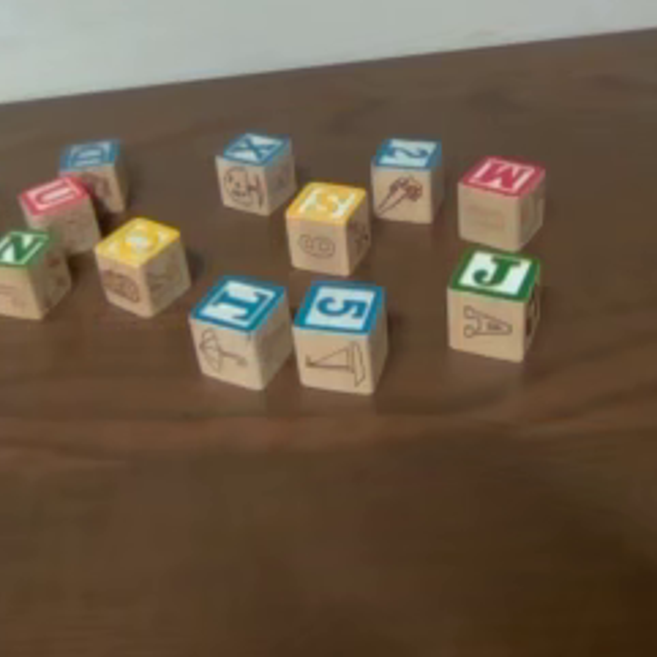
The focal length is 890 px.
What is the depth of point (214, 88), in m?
0.60
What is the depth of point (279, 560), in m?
0.28
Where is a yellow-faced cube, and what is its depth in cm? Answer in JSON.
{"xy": [143, 263], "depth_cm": 38.5}
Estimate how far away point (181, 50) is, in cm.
61.1
